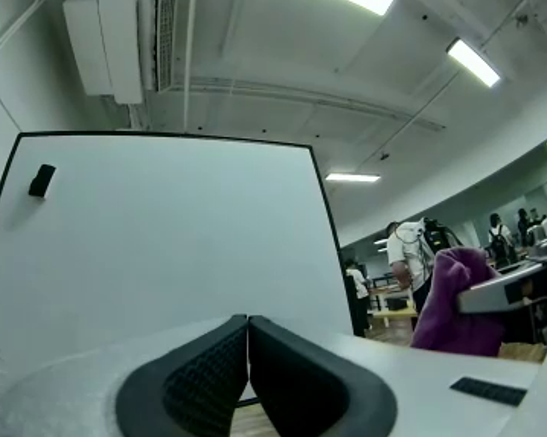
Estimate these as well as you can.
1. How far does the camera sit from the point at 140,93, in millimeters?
1660 millimeters.
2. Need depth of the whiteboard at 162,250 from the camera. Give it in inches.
24.3 inches.
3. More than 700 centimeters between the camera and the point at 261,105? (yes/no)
No.
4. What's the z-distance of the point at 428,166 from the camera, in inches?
165.5 inches.
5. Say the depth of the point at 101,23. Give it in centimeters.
99.3 centimeters.
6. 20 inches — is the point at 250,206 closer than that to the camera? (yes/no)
No.
